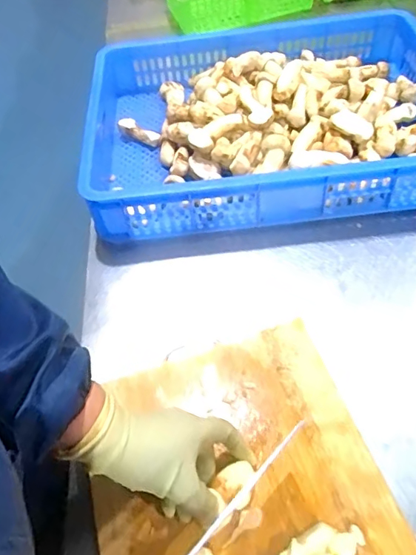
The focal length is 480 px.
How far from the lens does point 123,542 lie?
1.634 ft

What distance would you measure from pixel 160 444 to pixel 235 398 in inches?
5.55

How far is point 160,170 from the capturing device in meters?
0.781

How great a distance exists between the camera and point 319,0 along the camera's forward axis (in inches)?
44.61

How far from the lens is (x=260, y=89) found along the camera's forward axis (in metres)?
0.785

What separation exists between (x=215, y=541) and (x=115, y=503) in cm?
10.6

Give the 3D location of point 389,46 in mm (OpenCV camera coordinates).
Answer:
(352, -449, 879)

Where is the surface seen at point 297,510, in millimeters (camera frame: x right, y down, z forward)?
(86, 219, 506)

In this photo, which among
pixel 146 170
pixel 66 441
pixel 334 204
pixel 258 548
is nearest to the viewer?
pixel 66 441

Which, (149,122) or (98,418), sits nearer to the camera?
(98,418)

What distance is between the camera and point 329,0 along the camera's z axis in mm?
1123

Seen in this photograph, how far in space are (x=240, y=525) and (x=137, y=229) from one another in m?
0.400

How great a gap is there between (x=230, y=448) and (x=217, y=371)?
0.091m

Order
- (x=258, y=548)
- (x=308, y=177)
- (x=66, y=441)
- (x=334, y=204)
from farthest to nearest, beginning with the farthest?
(x=334, y=204), (x=308, y=177), (x=258, y=548), (x=66, y=441)

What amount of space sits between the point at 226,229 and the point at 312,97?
0.273 meters

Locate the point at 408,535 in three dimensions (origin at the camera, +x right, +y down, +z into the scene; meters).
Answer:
(0.183, 0.231, 0.487)

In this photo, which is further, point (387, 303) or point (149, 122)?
point (149, 122)

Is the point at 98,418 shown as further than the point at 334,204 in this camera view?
No

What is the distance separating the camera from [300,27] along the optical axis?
88.6 cm

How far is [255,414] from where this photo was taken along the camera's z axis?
553 millimetres

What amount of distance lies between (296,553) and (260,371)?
17.6 cm

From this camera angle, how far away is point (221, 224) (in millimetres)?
715

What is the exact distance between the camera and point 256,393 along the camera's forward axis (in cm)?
56.7
